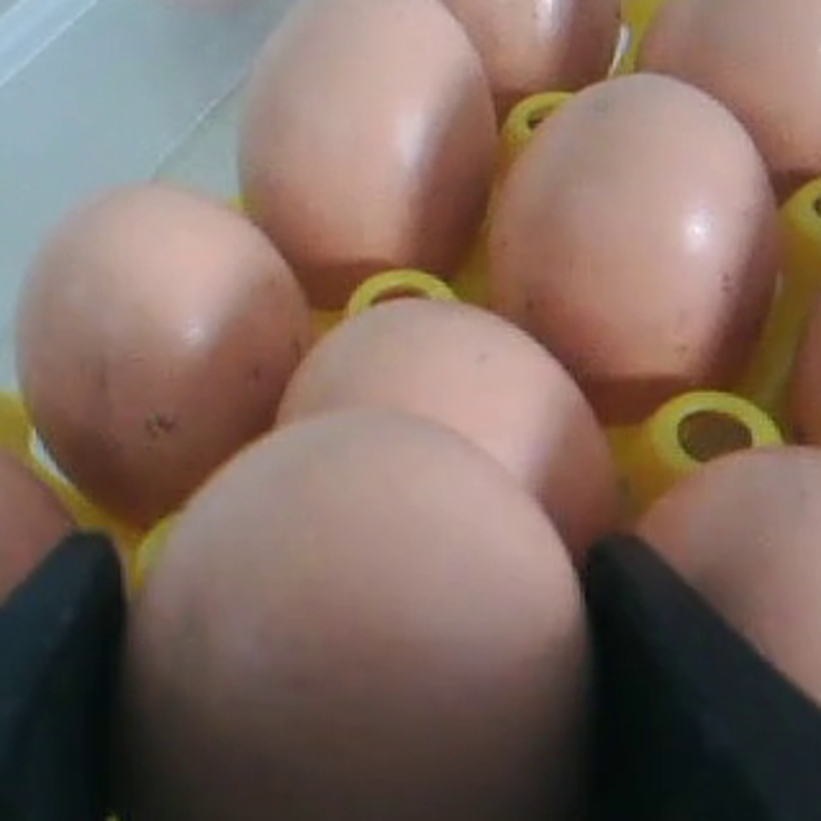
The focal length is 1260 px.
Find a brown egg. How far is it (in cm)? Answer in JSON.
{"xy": [355, 686], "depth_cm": 9.0}
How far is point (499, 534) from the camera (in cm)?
9.9
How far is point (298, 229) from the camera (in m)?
0.194
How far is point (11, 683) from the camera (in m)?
0.088
